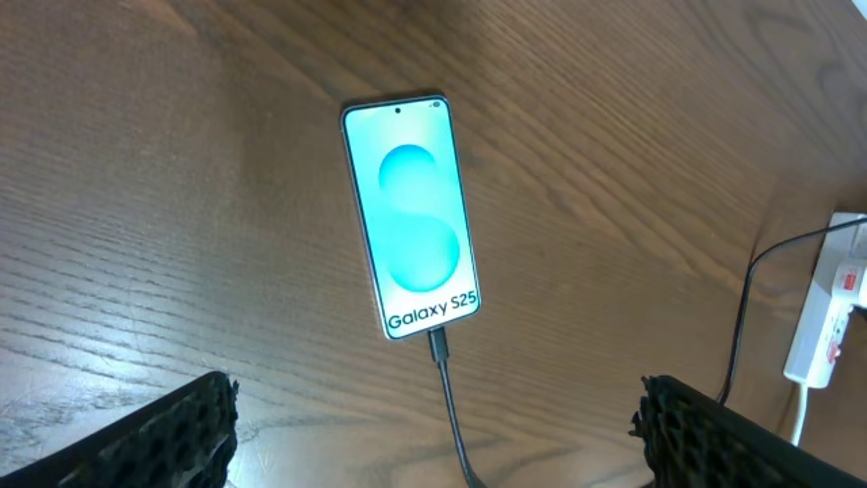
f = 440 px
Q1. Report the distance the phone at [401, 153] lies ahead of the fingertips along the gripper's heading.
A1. 19.4 centimeters

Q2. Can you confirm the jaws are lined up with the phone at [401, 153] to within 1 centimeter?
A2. no

